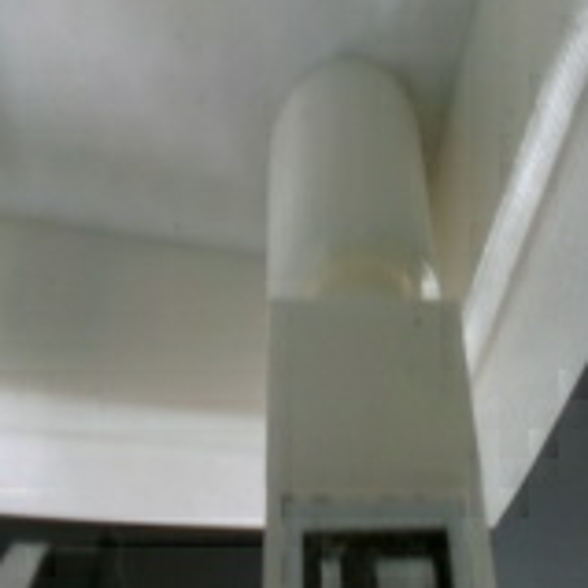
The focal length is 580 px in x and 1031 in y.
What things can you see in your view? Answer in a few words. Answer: Pale round-topped post, whitish panels, dark background
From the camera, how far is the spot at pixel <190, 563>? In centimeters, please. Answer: 21.5 centimetres.
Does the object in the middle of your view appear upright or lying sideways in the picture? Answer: It appears upright in the picture.
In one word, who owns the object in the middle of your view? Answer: Unknown
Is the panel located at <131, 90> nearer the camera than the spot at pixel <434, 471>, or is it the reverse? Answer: The spot at pixel <434, 471>.
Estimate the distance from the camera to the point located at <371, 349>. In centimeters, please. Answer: 8.9 centimetres.
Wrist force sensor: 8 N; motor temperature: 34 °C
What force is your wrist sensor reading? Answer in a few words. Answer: 8 N
